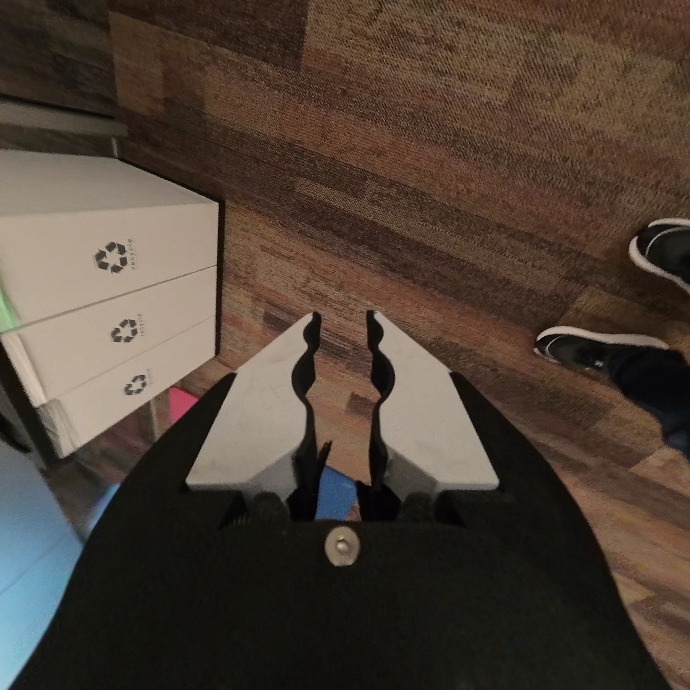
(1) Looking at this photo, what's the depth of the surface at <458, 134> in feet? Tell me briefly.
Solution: About 2.5 feet.
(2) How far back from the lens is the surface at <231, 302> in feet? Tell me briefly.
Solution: 4.4 feet.
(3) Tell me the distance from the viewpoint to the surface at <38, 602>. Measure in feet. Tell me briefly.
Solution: That's 6.0 feet.
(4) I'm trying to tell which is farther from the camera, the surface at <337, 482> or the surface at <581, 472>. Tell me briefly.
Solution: It's the surface at <337, 482>.
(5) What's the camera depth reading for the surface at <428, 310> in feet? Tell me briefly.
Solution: I'd estimate 3.4 feet.
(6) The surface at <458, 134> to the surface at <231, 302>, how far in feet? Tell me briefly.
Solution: roughly 3.5 feet
